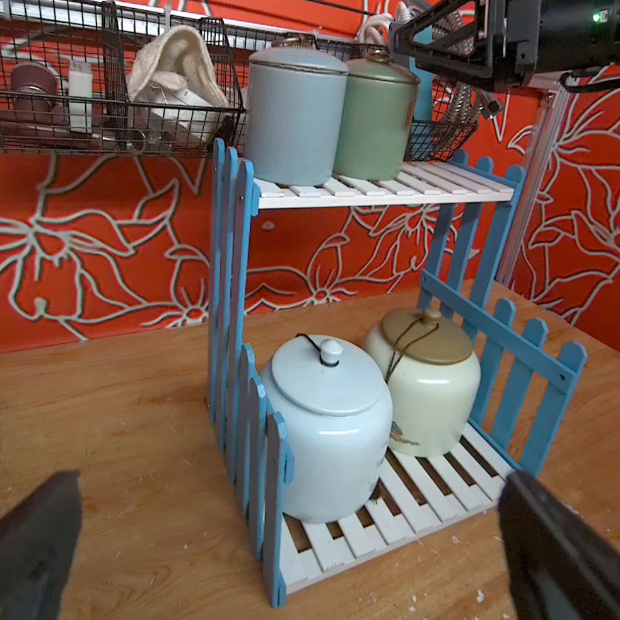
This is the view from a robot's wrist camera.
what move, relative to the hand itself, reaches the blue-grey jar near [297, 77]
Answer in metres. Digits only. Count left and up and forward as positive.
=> -0.009, +0.055, +0.256
